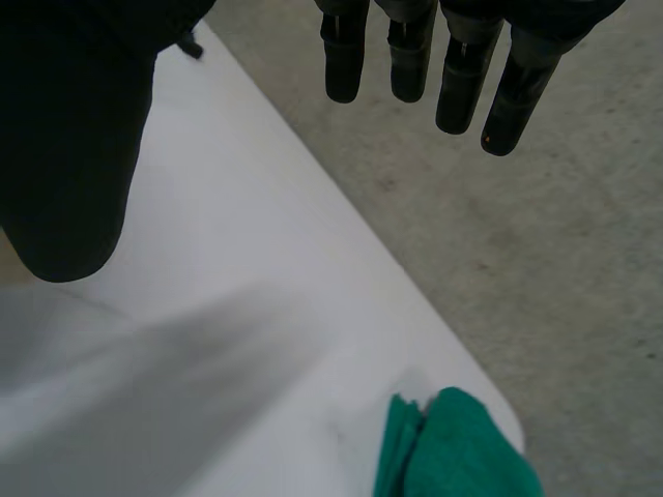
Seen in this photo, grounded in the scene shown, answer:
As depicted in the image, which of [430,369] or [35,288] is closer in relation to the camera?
[35,288]

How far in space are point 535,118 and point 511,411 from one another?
0.452 metres

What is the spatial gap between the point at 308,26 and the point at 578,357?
0.691 metres

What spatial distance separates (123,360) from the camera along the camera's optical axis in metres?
0.250

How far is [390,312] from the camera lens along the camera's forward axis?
1.818 feet

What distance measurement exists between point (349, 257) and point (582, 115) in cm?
37.3

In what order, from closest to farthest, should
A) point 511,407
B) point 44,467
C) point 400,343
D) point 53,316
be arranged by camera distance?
point 44,467 → point 53,316 → point 400,343 → point 511,407

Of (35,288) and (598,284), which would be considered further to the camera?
(598,284)

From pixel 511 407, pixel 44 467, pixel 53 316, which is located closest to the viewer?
pixel 44 467

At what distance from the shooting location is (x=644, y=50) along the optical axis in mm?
513

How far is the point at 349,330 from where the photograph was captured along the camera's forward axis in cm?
45.1

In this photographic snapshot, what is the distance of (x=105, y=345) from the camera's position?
0.249 m

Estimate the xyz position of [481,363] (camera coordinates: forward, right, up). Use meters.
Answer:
(0.670, 0.253, -0.196)

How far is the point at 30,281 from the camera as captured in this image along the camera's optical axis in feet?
0.792

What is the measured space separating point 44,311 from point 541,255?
608mm

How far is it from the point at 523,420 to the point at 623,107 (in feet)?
1.601

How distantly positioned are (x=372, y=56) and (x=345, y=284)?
39.1cm

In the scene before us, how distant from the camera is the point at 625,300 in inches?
22.34

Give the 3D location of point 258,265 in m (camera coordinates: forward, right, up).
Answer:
(0.408, -0.069, -0.020)

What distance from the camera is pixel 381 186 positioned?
2.276ft

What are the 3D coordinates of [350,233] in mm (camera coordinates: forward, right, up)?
(629, 35, 18)

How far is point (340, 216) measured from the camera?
645 millimetres
